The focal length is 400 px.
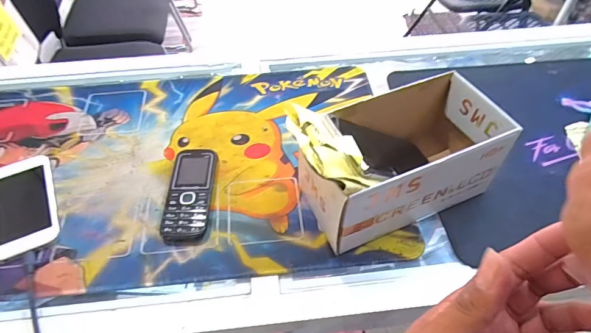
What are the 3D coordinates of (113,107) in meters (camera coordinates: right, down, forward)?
(-0.236, -0.076, 0.512)

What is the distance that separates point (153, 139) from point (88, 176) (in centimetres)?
8.2

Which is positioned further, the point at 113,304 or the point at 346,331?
the point at 346,331

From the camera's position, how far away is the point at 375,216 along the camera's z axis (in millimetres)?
349

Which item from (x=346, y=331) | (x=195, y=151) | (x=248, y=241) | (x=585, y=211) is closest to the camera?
(x=585, y=211)

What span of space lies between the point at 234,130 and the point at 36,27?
1592 mm

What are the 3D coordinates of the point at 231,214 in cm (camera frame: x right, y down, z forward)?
(-6.6, 5.0, 40.6)

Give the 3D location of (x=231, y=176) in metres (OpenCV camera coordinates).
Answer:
(-0.071, 0.011, 0.439)

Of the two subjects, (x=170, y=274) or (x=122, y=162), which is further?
(x=122, y=162)

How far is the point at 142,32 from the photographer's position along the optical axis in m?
1.778

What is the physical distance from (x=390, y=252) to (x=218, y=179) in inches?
7.78

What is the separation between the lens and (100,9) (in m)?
1.855

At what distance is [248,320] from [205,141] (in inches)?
8.61

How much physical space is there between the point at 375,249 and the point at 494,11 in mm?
2013

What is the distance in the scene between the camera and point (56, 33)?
1.681 m

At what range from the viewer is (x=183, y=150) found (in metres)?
0.461

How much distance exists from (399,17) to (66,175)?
8.709ft

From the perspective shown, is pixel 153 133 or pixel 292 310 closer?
pixel 292 310

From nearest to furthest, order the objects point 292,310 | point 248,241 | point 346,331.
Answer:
point 292,310
point 248,241
point 346,331

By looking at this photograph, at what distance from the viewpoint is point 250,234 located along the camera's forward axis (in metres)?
0.392

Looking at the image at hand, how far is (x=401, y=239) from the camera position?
1.271 ft

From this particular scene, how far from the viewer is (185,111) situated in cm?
50.6

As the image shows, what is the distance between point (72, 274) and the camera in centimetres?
36.5
